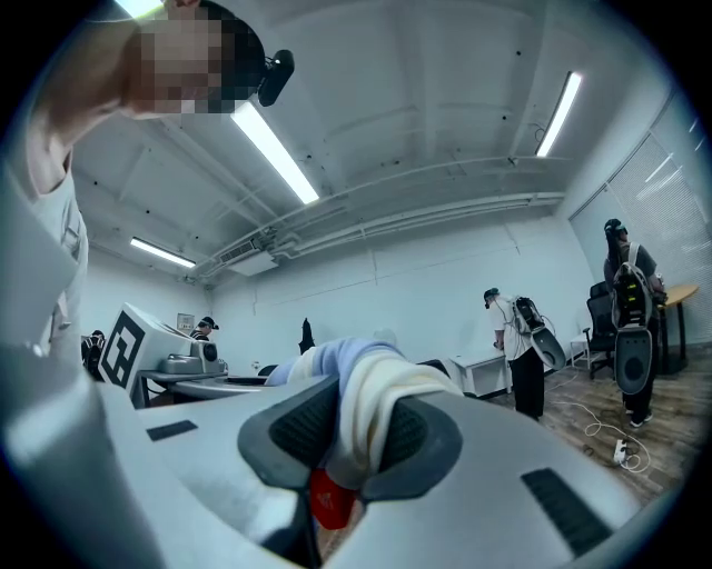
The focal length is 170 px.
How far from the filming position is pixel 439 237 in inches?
96.16

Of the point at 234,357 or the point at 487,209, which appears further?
the point at 234,357

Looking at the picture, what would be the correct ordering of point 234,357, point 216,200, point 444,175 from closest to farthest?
1. point 216,200
2. point 444,175
3. point 234,357

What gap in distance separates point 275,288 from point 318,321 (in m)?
1.148

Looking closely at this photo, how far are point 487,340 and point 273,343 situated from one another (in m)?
3.361

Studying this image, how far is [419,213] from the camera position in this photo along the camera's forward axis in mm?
2032

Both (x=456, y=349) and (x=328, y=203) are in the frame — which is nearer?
(x=456, y=349)

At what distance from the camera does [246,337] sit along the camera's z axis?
9.497 ft

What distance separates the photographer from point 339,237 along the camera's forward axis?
7.766 feet

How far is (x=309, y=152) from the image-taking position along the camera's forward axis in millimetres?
1788

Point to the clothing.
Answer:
(373, 395)

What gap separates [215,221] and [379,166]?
9.267 ft

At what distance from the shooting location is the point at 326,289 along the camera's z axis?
2.704 metres

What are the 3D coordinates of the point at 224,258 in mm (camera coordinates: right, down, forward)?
(-2263, -519, 2419)

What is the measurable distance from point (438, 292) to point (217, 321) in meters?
4.583

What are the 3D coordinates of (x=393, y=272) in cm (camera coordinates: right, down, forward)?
(55.4, -23.8, 249.0)

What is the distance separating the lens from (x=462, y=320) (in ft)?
6.762

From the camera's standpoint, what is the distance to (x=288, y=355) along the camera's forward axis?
2575 millimetres
